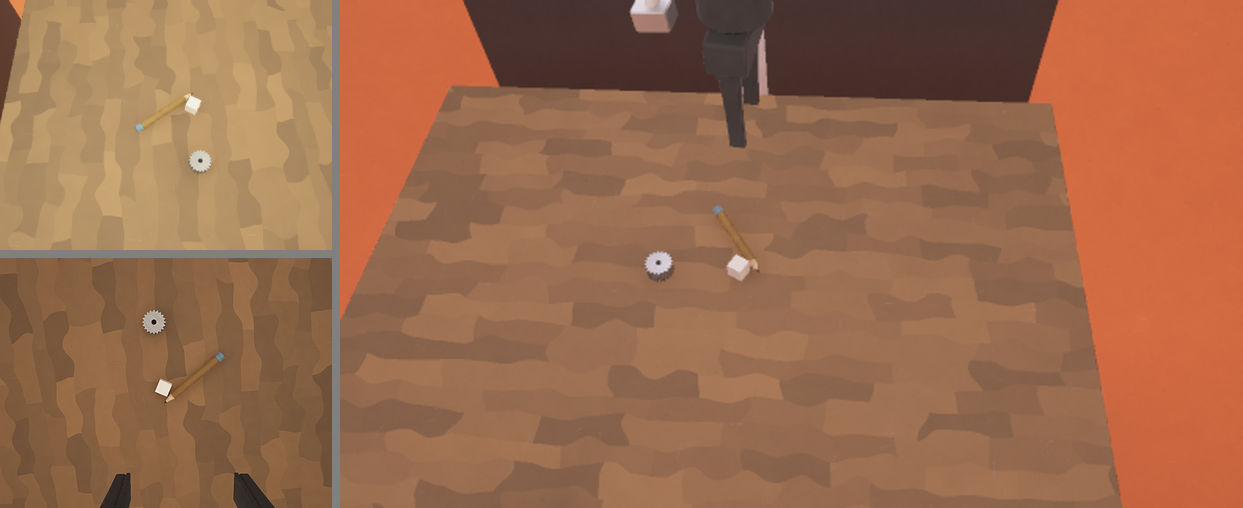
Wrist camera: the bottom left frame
I need to line up with the gear. How far sideways? I need it in inches.
Answer:
Left by 1.2 inches.
How far does the hand need to go straight ahead to be even with the gear? I need it in inches.
Answer:
9.8 inches.
How far does the marker sit from the gripper fingertips? I need it in inches.
Answer:
10.2 inches.
